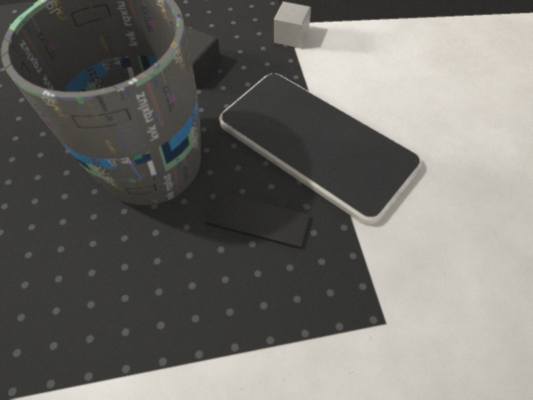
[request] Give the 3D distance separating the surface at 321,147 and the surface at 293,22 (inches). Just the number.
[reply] 4.9
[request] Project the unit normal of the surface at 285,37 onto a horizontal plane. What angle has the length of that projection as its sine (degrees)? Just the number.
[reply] 90
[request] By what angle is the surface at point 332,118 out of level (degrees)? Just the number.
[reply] 0
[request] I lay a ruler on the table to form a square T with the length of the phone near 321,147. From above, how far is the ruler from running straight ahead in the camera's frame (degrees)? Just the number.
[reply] 40
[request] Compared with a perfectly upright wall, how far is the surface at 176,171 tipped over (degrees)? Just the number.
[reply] 7
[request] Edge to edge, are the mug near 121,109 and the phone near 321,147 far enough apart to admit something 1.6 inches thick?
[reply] nope
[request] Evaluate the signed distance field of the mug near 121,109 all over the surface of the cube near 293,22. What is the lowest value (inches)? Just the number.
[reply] 4.8
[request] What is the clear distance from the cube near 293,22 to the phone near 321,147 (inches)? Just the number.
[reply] 1.7
